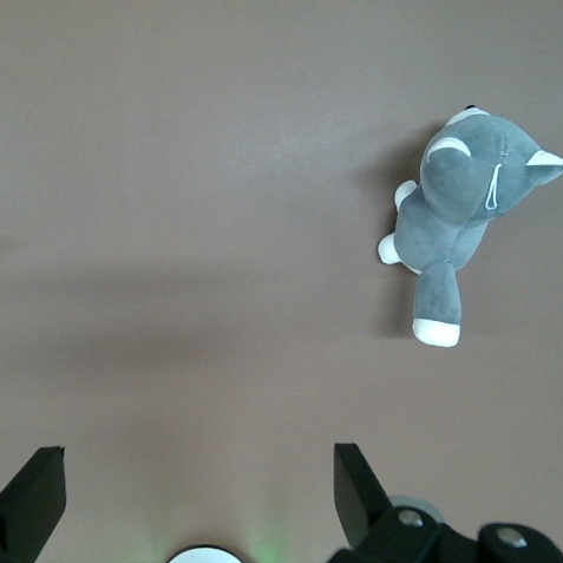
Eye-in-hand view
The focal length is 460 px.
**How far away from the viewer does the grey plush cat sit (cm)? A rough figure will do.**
46

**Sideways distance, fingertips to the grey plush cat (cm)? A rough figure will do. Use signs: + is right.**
27

